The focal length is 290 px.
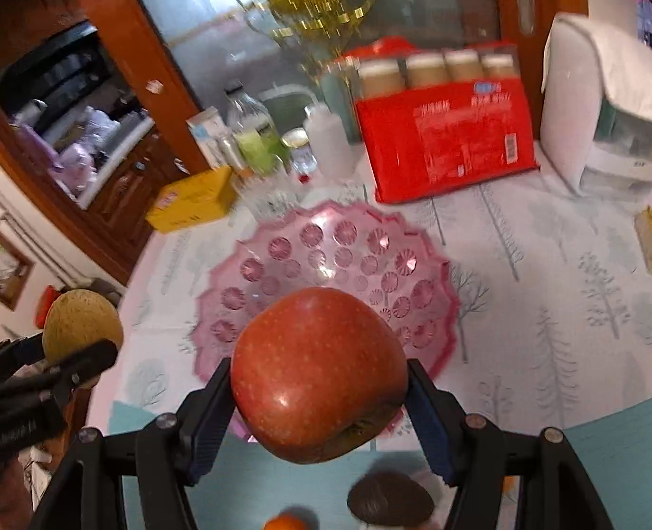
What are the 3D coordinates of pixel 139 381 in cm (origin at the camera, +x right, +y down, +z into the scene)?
(-28.3, 17.2, 34.8)

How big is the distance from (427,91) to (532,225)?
0.232 m

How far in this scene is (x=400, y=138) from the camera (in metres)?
0.340

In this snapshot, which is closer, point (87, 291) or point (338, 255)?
point (87, 291)

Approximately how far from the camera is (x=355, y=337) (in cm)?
9.0

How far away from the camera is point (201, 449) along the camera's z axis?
0.207 feet

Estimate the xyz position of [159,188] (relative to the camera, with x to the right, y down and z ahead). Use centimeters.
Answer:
(-92.7, -44.6, 139.6)

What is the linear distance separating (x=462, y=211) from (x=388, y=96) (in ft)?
0.619

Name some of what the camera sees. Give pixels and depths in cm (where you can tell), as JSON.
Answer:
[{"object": "yellow box", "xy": [193, 199], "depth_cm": 49.0}, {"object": "red apple", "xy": [317, 375], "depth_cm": 8.1}, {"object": "red pack", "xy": [448, 149], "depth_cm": 34.5}, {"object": "teal mat", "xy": [628, 472]}, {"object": "pink bowl", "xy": [310, 249], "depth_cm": 34.1}, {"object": "dark avocado", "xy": [391, 498], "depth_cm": 17.0}]

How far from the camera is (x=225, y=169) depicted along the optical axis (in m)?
0.516

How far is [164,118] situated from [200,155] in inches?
5.09

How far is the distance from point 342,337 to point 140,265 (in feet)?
1.861

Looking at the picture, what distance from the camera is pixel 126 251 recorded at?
1.109 metres

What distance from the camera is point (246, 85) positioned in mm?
477

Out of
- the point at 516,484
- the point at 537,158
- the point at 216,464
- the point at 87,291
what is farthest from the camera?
the point at 537,158

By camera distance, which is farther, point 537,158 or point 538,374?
point 537,158

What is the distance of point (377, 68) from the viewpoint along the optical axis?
301mm

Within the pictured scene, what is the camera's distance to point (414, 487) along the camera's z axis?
18.0 cm
